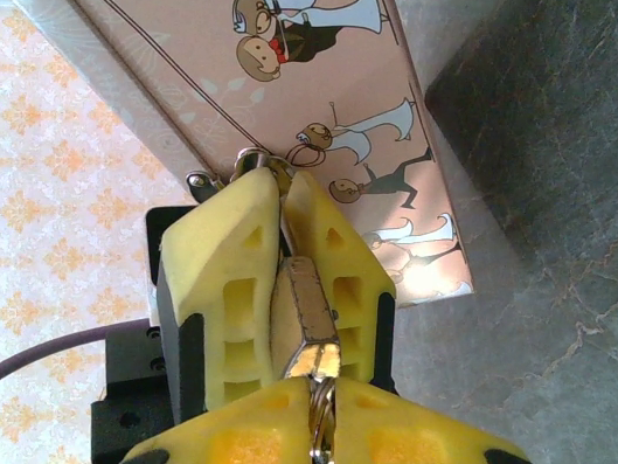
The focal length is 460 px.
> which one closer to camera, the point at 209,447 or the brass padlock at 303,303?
The point at 209,447.
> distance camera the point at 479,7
9.5 inches.
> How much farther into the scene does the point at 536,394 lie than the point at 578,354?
1.2 inches.
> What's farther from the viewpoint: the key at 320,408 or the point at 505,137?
The point at 505,137.
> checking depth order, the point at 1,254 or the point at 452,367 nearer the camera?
The point at 452,367.
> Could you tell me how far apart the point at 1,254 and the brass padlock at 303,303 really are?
27.5 inches.
